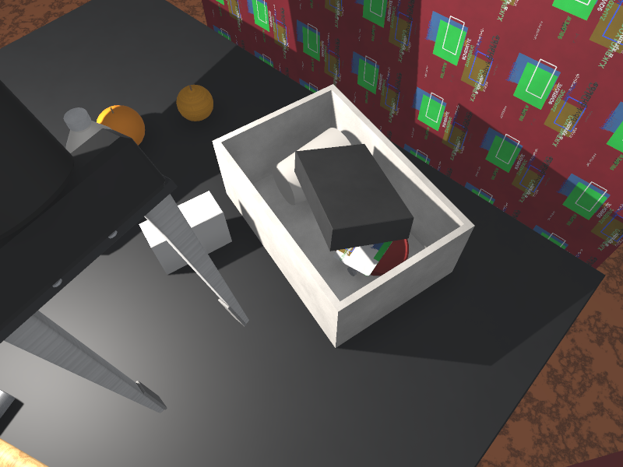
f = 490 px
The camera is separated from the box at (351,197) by 58.6 cm.
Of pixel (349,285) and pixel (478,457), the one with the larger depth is pixel (349,285).
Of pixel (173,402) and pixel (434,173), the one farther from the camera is pixel (434,173).
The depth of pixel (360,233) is 55.7 cm.
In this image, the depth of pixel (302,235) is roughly 72.1 cm.
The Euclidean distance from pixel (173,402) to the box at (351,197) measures 33.3 cm.
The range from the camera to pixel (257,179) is 77.2 cm.
